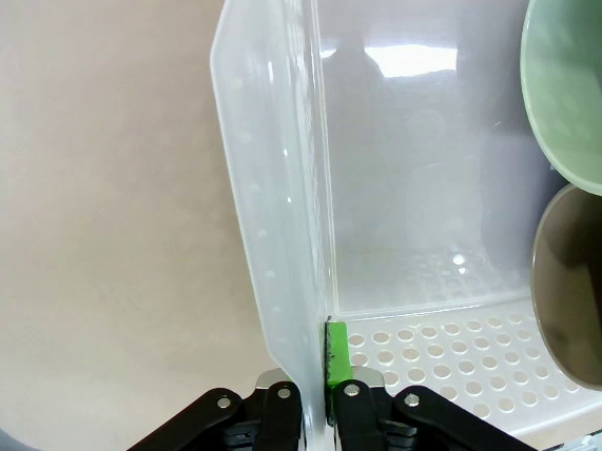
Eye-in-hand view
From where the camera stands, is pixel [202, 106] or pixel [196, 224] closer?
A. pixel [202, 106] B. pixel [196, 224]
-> A
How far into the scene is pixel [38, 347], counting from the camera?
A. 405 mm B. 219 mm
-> B
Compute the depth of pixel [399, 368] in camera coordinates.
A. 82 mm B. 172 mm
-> B
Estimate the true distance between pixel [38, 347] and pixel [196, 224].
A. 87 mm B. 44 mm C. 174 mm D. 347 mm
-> C
